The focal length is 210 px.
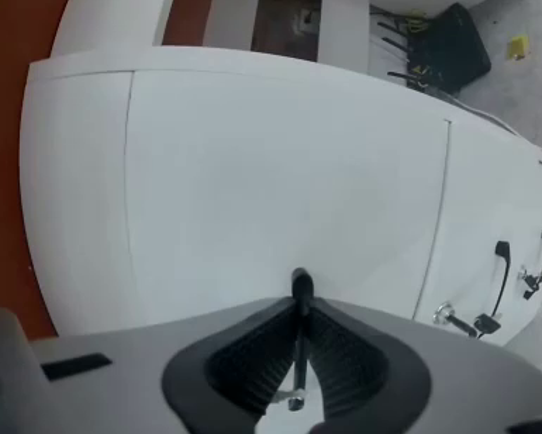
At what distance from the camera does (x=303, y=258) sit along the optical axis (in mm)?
108

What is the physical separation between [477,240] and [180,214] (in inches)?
7.53

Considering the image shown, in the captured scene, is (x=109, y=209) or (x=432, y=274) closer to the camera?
(x=109, y=209)

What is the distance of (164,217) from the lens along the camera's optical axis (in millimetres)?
88

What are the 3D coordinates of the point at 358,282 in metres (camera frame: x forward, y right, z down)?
(0.105, 0.045, 0.036)

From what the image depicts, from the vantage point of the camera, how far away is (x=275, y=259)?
108 mm

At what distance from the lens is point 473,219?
109mm

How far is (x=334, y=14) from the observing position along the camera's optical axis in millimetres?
404

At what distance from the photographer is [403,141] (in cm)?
9.3

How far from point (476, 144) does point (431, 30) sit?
727mm

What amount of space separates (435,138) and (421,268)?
0.08 m

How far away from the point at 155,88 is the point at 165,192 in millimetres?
44

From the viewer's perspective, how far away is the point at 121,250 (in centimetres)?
9.0

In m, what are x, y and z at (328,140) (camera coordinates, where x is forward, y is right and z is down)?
(0.089, 0.025, -0.035)

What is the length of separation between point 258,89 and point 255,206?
5.5cm

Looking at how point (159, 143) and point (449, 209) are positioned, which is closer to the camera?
point (159, 143)

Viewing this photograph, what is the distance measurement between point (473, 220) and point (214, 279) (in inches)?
6.64

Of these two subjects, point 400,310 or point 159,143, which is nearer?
point 159,143

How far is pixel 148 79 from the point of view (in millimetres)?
90

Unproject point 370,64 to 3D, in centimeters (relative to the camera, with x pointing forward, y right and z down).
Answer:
(50.2, 29.1, -46.5)

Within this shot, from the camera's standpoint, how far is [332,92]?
8.4 cm
